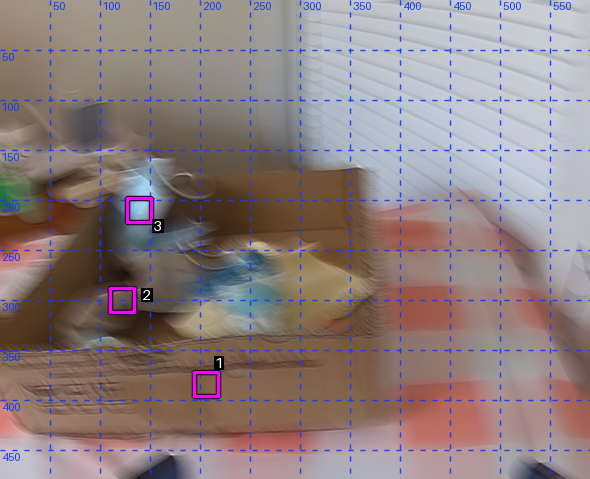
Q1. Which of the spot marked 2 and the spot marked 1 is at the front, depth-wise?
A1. The spot marked 1

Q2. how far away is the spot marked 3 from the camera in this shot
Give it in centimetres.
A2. 45.1 cm

